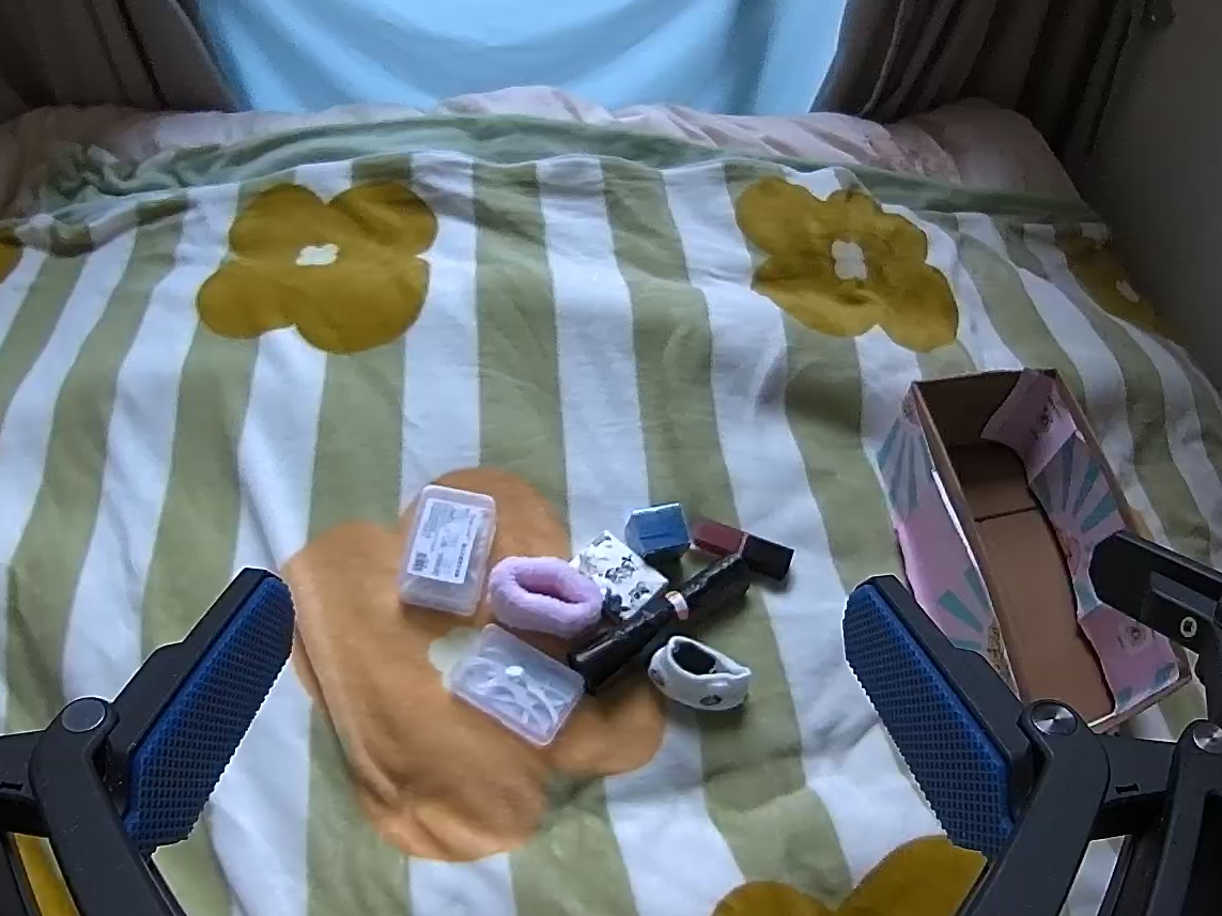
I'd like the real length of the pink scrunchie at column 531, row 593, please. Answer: 7.6 centimeters
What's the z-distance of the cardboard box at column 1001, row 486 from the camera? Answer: 50.3 centimeters
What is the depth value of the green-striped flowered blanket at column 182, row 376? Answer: 52.1 centimeters
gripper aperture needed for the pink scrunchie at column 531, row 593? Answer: 5.1 centimeters
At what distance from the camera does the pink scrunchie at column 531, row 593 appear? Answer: 42.2 centimeters
